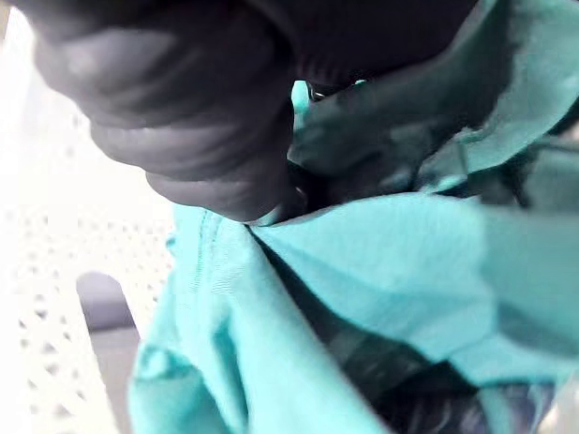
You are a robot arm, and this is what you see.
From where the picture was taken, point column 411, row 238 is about 8 cm away.
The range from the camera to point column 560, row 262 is 9 cm.
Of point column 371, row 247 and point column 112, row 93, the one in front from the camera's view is point column 112, row 93.
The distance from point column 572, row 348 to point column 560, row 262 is 3 cm.
